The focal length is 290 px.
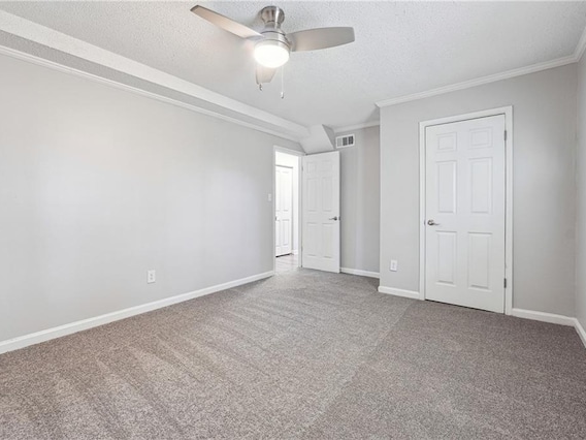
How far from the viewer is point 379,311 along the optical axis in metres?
3.04

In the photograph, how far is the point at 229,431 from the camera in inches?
56.1

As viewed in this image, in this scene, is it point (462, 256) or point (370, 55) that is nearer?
point (370, 55)

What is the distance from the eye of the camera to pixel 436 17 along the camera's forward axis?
1.98 meters

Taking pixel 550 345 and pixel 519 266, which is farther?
pixel 519 266

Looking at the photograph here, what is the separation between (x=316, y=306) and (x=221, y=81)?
103 inches

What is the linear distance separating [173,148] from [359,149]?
9.24ft

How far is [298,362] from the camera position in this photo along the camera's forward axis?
2.06 m

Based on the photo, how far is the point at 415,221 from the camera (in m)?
3.43

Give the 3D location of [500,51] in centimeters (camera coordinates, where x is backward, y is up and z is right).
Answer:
(-242, 143, 176)

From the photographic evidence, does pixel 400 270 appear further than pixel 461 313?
Yes

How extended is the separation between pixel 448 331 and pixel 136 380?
248 centimetres

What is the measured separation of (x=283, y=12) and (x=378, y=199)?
10.2ft

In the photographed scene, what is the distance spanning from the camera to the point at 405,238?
3.50m

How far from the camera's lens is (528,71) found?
2.73 meters

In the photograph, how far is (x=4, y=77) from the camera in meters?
2.19

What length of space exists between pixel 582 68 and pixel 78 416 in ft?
14.2

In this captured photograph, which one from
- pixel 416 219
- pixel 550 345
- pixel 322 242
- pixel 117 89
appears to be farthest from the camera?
pixel 322 242

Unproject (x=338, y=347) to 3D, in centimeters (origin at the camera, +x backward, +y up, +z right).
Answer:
(-227, -100, 36)

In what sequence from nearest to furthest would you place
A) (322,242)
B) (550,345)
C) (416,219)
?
(550,345), (416,219), (322,242)

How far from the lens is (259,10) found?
1.94m

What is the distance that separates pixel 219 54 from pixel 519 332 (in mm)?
3542

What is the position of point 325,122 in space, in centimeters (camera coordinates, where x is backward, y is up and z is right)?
(-451, 153, 51)
